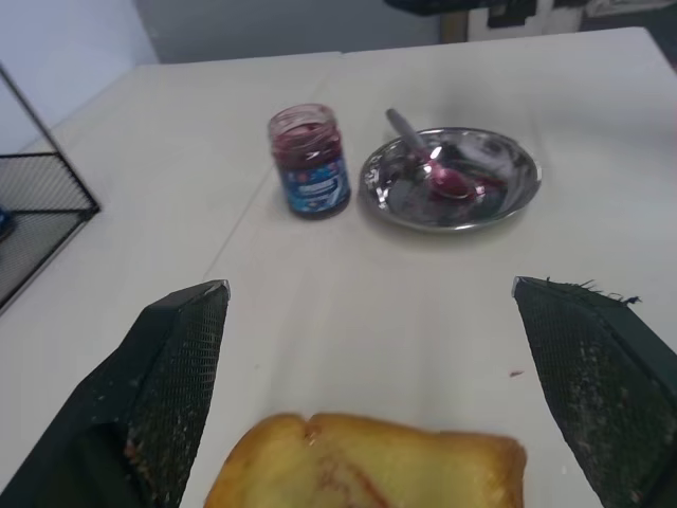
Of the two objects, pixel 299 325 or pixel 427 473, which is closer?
pixel 427 473

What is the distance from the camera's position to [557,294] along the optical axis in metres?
0.085

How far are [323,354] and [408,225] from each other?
115 millimetres

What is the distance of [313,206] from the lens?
0.346 m

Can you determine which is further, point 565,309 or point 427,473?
point 427,473

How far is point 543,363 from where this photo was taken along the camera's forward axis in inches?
3.50

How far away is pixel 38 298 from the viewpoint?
36.1 cm

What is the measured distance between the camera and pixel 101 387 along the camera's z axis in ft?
0.199

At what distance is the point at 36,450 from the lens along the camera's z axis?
0.179ft

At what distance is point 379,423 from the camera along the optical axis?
0.213 meters

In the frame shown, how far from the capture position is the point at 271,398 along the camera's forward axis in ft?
0.833

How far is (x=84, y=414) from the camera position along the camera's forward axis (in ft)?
0.188

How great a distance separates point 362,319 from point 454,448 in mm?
109

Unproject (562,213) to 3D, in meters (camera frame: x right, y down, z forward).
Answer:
(0.174, -0.032, 0.322)

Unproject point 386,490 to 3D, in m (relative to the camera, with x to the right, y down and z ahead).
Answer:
(0.022, 0.102, 0.182)

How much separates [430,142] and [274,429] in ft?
0.906

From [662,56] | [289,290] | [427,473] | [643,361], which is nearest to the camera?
[643,361]

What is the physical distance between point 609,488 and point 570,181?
0.332m

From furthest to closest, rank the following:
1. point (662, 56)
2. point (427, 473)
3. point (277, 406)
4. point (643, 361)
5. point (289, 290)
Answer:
1. point (662, 56)
2. point (289, 290)
3. point (277, 406)
4. point (427, 473)
5. point (643, 361)

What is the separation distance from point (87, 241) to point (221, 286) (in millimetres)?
373

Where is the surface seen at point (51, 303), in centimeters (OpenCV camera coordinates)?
(-24.0, 4.1, 35.3)

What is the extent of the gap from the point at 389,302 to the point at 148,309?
0.225 metres

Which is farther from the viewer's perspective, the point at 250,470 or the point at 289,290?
the point at 289,290
